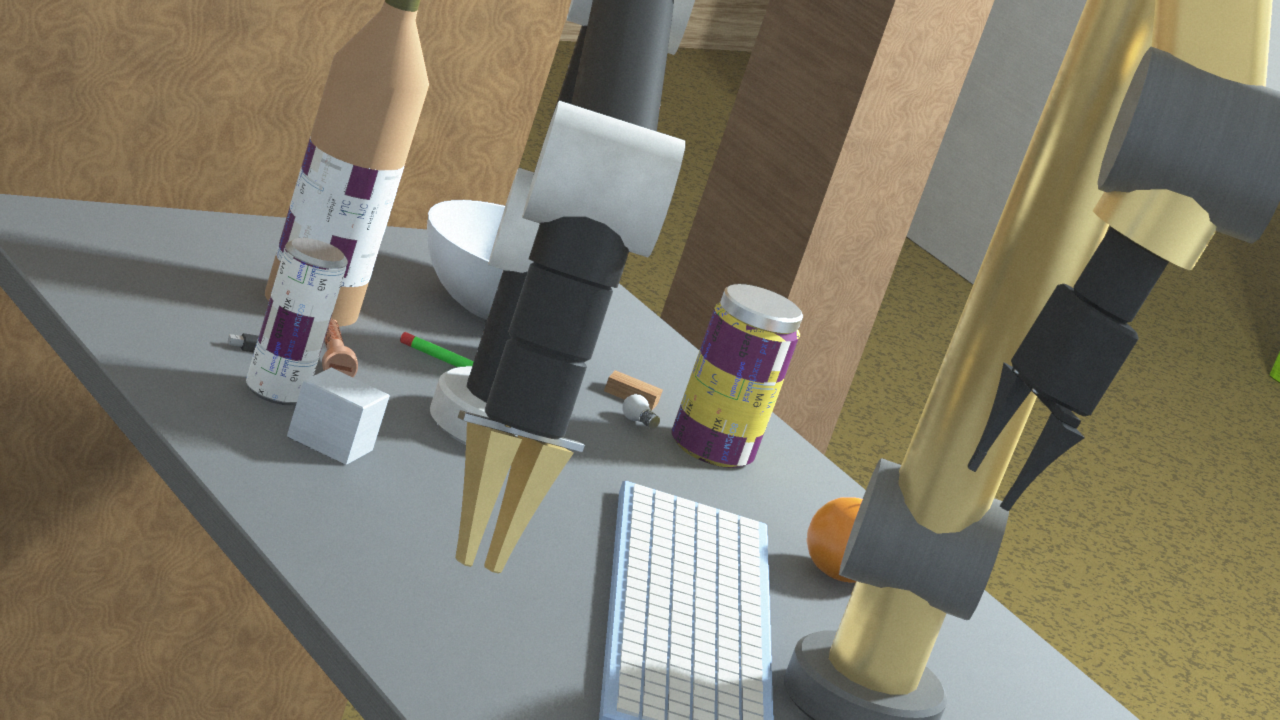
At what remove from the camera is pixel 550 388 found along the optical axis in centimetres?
203.5

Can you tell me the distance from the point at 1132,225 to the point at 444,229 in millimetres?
1135

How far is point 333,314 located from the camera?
8.622ft

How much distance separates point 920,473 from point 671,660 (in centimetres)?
23.5

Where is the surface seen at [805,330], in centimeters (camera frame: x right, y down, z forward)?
(23.1, -4.1, 406.0)

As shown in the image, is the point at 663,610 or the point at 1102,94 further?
the point at 663,610

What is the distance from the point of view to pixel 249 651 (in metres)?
3.28

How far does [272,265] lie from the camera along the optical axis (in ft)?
8.70

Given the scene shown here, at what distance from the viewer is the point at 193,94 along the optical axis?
2904 mm

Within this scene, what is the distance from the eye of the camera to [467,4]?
3.03 m

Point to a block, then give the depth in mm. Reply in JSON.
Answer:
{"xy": [337, 416], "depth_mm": 2355}

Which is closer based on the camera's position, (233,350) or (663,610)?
(663,610)

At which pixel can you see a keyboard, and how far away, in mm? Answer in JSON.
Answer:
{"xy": [686, 613], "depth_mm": 2269}

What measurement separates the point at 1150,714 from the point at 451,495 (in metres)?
2.05

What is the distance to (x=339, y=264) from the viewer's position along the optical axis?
2399 mm

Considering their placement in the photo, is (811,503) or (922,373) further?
(922,373)

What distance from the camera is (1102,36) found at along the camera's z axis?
1966 mm

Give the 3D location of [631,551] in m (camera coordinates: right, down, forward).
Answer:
(-0.007, 0.154, 2.344)

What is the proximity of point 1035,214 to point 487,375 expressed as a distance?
0.62 m
